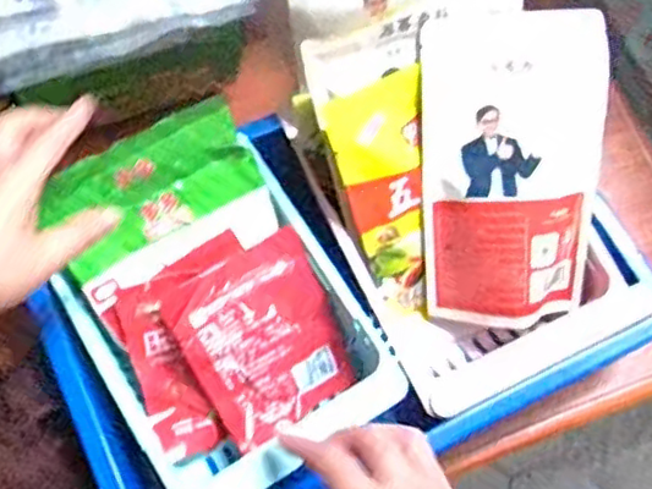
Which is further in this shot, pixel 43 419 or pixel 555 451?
pixel 555 451

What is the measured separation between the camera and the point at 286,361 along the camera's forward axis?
481 millimetres

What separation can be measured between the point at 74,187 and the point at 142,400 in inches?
5.48

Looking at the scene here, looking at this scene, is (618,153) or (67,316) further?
(618,153)

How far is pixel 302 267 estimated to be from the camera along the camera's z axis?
1.617 feet

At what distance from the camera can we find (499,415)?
0.459 meters

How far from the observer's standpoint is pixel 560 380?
463mm

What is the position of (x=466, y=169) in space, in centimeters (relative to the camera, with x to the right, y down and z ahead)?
(8.9, -4.7, 47.3)

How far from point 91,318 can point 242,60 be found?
22.8 cm

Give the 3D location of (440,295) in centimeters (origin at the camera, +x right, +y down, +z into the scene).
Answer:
(7.8, 3.4, 50.7)

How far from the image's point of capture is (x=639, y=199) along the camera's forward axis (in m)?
0.575

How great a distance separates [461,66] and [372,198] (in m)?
0.096

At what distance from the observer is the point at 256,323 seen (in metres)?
0.476

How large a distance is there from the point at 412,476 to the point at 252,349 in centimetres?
13.9

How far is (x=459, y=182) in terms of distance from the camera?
474mm

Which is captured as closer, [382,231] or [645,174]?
[382,231]

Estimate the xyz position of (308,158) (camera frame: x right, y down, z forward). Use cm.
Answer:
(-1.1, -5.7, 49.5)

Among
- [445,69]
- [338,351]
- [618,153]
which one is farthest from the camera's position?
[618,153]

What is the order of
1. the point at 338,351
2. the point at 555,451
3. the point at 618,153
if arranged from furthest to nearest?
the point at 555,451 → the point at 618,153 → the point at 338,351

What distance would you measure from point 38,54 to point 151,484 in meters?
0.258

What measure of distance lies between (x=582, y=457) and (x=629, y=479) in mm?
94

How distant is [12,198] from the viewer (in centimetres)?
36.5

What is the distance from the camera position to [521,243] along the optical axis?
0.477 metres
